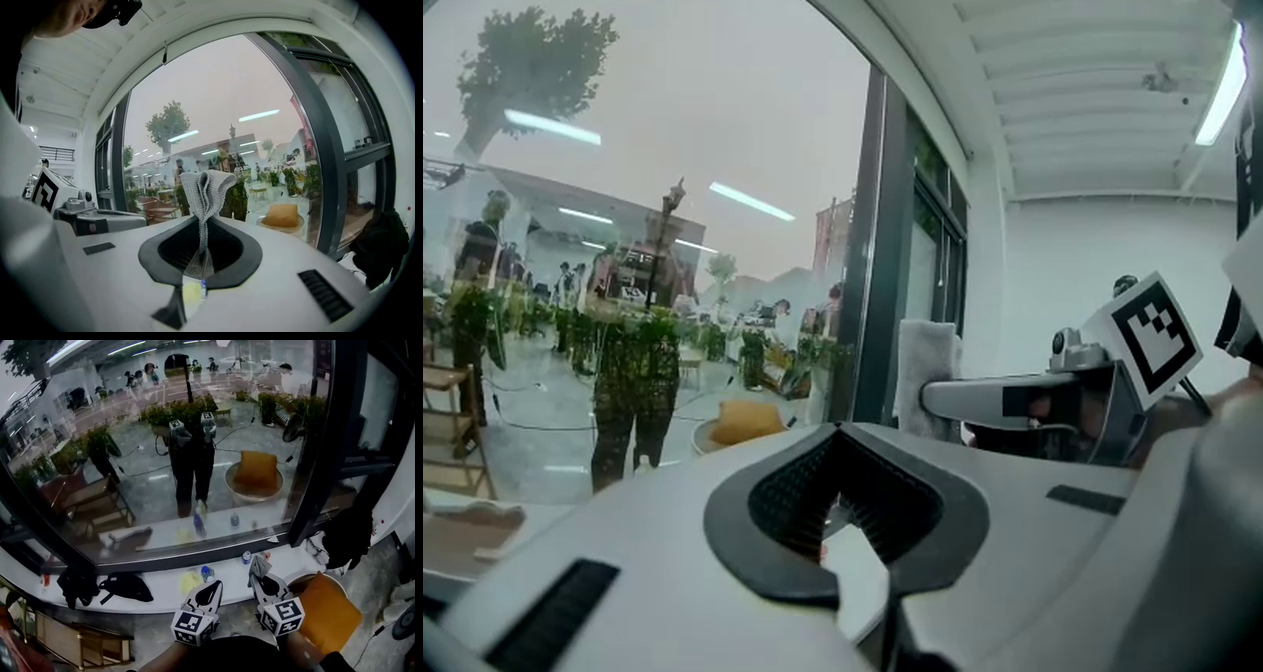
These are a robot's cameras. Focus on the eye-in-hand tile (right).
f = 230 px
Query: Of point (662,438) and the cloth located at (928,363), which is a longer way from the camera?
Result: Looks like point (662,438).
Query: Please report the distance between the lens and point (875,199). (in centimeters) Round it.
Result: 82 cm from the camera.
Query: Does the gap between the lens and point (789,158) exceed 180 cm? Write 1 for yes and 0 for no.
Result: 0
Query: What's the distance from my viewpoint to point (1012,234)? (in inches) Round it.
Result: It's about 82 in away.
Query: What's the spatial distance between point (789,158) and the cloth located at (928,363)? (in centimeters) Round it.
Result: It comes to 91 cm.
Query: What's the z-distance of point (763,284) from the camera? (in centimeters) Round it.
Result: Approximately 68 cm.
